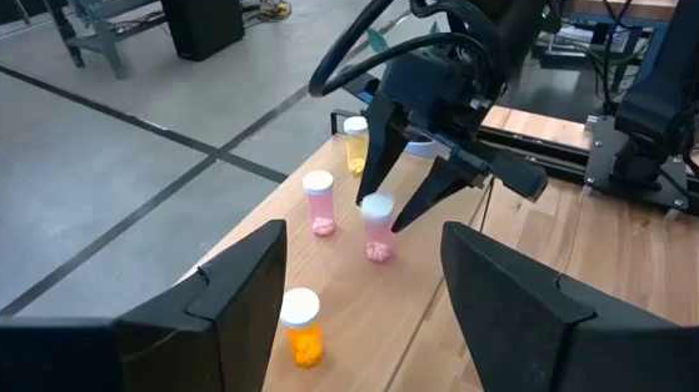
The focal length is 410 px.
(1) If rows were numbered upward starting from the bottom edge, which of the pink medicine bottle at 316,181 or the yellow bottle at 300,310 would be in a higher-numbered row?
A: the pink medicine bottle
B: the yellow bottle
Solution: A
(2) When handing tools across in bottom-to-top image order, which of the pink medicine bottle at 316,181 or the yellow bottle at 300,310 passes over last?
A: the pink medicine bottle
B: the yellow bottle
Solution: A
